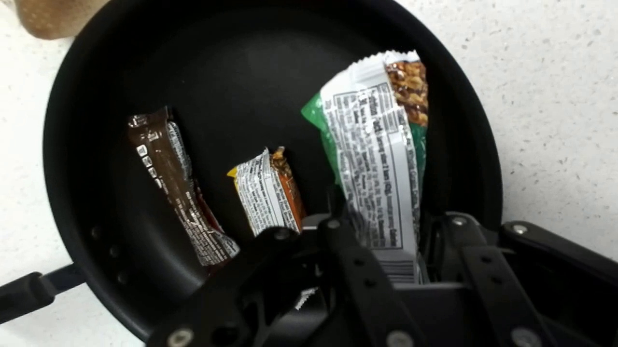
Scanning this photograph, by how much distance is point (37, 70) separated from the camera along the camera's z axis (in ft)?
0.91

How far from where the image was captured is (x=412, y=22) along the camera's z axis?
0.558 ft

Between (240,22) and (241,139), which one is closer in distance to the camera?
(240,22)

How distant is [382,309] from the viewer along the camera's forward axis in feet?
0.25

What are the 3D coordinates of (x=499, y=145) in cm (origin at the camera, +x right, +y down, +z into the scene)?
(12.6, -1.6, 23.6)

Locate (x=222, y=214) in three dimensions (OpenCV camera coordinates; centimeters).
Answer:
(-7.2, 3.6, 28.1)

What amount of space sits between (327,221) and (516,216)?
18.4 cm

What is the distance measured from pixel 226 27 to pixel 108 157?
0.13 meters

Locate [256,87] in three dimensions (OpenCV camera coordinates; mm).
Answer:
(-39, -58, 250)

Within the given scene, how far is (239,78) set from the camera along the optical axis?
0.25 metres

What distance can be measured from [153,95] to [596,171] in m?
0.31

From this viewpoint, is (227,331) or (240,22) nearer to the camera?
(227,331)

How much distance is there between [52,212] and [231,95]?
0.14 m

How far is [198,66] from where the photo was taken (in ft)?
0.82

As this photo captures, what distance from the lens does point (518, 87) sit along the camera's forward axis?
22.4 centimetres

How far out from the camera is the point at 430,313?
0.278 ft

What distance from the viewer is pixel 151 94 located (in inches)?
10.17

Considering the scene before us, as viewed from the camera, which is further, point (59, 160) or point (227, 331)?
point (59, 160)

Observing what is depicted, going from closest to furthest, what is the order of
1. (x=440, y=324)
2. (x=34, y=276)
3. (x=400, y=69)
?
(x=440, y=324) → (x=400, y=69) → (x=34, y=276)

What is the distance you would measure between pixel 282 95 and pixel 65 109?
0.14 metres

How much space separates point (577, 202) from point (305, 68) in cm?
20.6

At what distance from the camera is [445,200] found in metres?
0.24

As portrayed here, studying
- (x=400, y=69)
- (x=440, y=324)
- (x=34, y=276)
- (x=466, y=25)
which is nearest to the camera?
(x=440, y=324)
